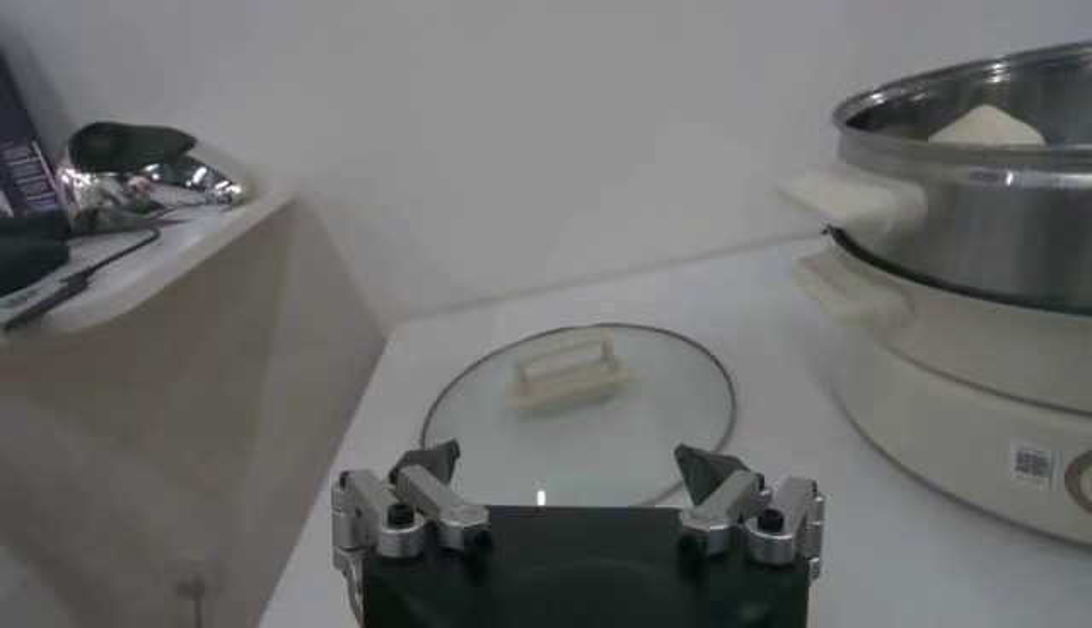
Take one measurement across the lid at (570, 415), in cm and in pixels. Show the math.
Real size ~ 27.7 cm
Edge pixels: (429, 415), (732, 415)
Size in pixels = 732 - 429 = 303 px
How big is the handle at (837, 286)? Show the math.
Real size ~ 7.7 cm
Edge pixels: (798, 262), (900, 326)
Size in pixels = sqrt((900 - 798)**2 + (326 - 262)**2) = 120 px
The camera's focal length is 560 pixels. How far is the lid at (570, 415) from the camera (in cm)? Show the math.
Distance from the camera = focal length * real size / size in pixels = 560 * 27.7 / 303 = 51.2 cm
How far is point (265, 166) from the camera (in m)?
0.67
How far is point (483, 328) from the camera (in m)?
0.69
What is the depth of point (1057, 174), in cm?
23.0
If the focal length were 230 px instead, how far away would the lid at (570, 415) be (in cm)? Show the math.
Distance from the camera = focal length * real size / size in pixels = 230 * 27.7 / 303 = 21.0 cm
